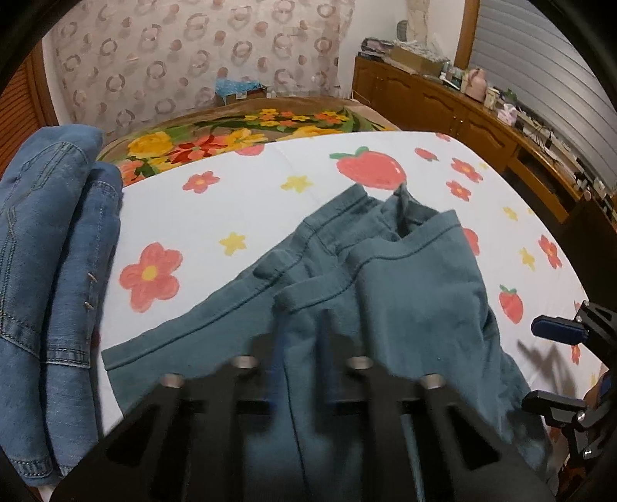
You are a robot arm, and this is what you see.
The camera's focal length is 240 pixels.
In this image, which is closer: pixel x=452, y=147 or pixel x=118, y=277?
Pixel x=118, y=277

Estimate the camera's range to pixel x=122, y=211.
About 0.180 m

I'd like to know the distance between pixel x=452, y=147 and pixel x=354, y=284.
About 0.329 m

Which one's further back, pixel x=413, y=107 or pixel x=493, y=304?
Pixel x=413, y=107

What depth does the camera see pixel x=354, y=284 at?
About 0.126 m

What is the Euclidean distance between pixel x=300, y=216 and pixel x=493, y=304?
About 0.172 m

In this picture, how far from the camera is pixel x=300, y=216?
About 0.183 m

